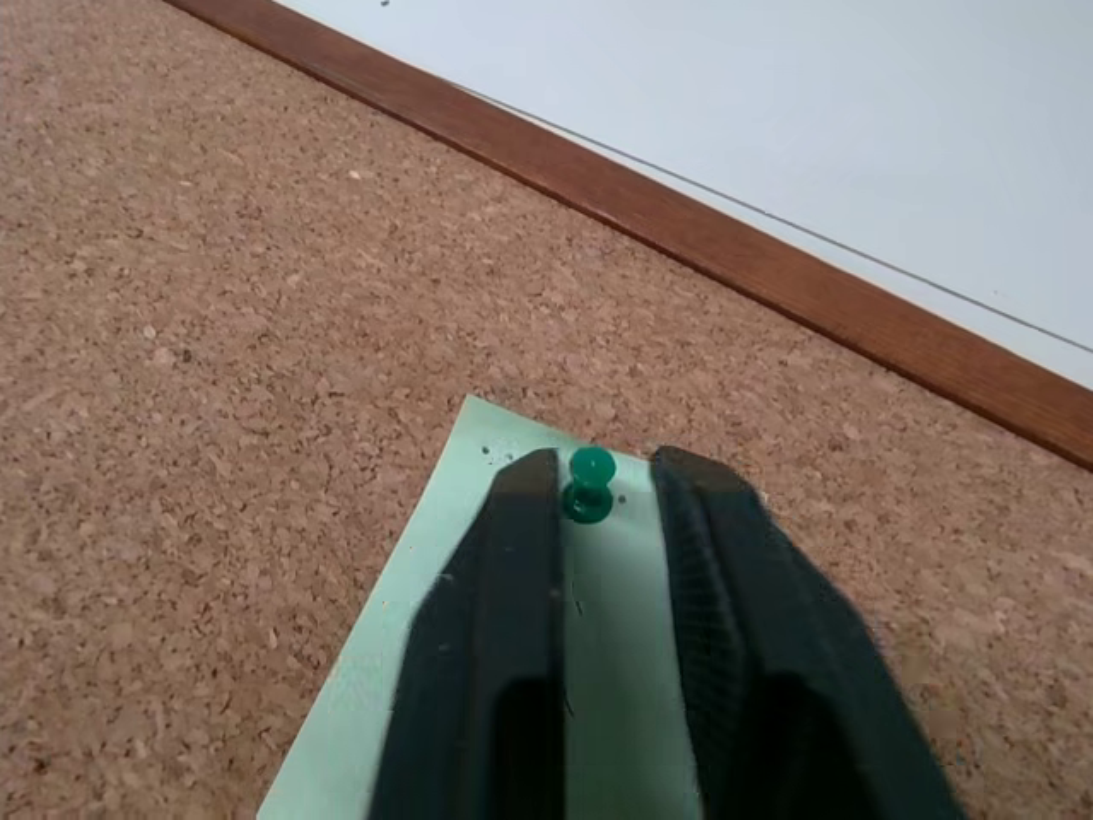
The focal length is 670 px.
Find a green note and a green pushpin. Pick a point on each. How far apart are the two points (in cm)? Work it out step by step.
Green note: at (622, 658), depth: about 9.2 cm
Green pushpin: at (593, 480), depth: about 9.9 cm
Gap across the image: about 2.4 cm
Depth gap = 9.9 - 9.2 = 0.7 cm
Straight-line distance = sqrt(gap across the image^2 + depth gap^2) = sqrt(2.4^2 + 0.7^2) = 2.5 cm
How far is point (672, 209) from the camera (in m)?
0.15
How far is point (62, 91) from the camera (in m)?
0.16
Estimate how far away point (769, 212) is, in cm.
16.8
